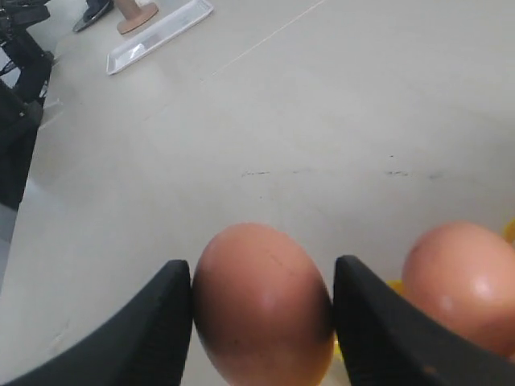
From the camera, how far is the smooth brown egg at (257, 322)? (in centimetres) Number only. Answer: 10.1
